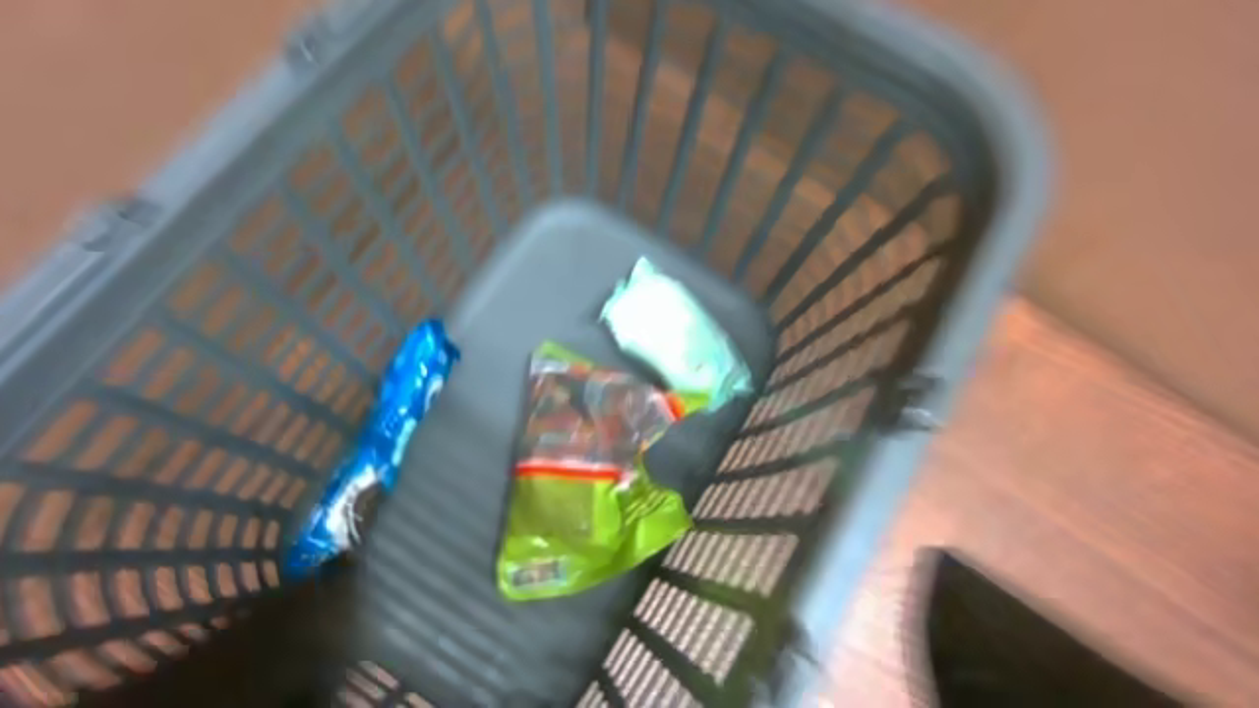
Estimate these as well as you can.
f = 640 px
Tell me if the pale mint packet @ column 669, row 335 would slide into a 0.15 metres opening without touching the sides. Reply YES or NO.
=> YES
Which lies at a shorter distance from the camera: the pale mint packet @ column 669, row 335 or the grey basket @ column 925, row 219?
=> grey basket
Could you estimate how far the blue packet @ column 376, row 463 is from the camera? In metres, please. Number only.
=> 0.410
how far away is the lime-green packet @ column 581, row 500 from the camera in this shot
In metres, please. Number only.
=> 0.429
